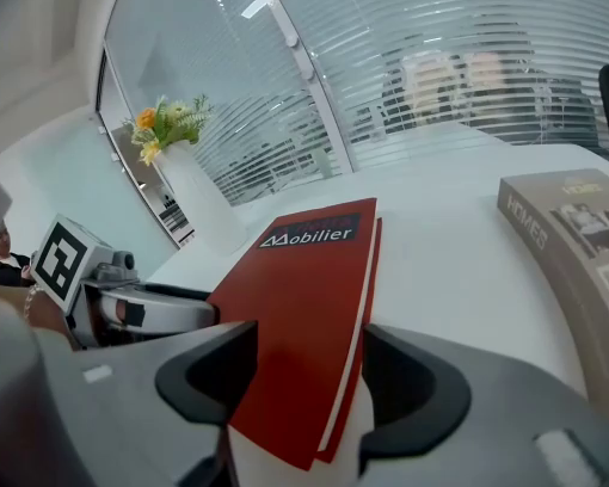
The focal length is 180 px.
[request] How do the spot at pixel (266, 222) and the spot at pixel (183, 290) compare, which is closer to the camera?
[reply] the spot at pixel (183, 290)
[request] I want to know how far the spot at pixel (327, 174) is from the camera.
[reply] 50.6 cm
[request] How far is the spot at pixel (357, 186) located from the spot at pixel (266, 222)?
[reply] 22.5 cm
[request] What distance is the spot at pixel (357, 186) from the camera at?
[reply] 37.1 cm
